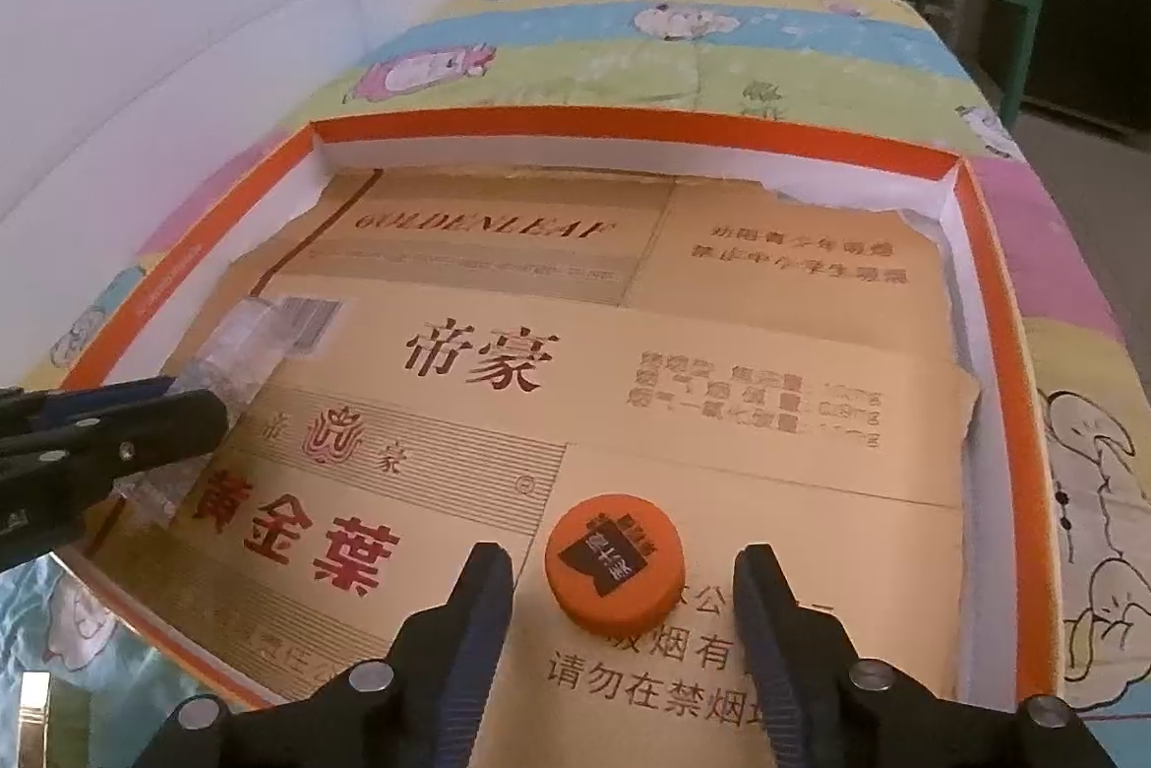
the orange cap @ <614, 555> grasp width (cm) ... 2.9
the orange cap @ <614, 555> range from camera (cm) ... 12.3
